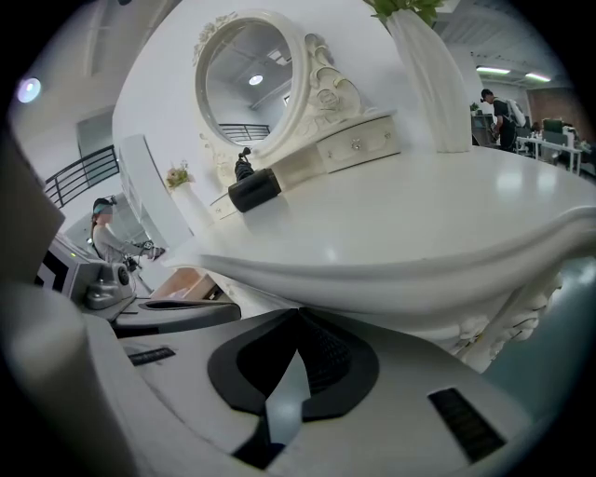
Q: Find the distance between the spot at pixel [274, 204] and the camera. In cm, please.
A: 24.0
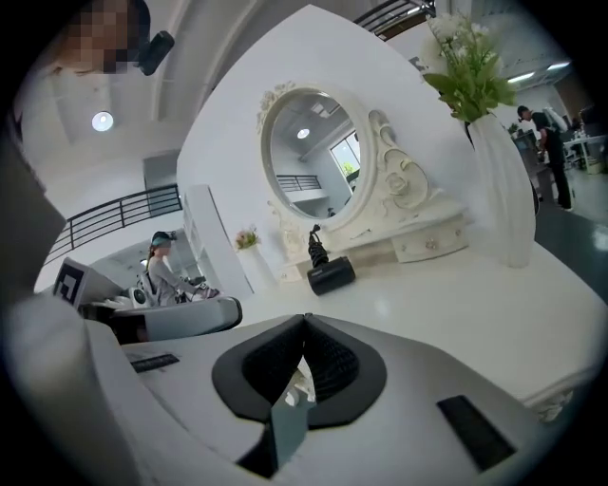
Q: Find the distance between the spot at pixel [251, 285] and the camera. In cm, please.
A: 136.0
